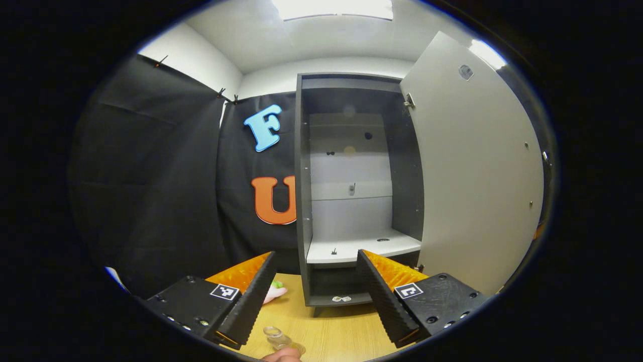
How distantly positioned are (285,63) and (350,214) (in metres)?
2.25

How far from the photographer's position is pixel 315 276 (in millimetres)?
534

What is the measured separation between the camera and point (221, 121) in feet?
2.92

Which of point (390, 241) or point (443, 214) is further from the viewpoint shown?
point (390, 241)

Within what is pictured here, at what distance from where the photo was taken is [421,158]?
40.1 cm

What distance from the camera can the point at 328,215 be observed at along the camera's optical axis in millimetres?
638

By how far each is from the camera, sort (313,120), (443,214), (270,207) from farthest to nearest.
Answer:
1. (270,207)
2. (313,120)
3. (443,214)

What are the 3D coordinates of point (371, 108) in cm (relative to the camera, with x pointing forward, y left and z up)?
(60.9, -23.0, 36.9)

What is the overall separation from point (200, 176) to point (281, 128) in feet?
1.88

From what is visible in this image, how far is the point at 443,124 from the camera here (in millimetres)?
277

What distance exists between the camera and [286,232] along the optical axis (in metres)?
0.79

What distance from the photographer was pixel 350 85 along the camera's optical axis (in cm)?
43.3

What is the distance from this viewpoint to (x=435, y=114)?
11.78 inches

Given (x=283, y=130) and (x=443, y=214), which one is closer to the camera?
(x=443, y=214)

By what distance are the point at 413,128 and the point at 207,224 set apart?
106.2cm

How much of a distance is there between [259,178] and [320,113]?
501 millimetres

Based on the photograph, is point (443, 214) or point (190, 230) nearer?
point (443, 214)

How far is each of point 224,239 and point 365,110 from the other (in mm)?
1094

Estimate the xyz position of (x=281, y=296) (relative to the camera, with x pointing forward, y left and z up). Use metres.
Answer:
(0.516, 0.164, -0.560)

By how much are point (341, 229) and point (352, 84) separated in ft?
2.04

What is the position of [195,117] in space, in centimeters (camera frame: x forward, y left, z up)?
(65.1, 72.7, 43.6)

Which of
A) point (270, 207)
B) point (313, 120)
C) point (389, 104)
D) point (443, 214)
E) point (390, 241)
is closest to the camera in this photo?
point (443, 214)

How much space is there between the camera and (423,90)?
315mm
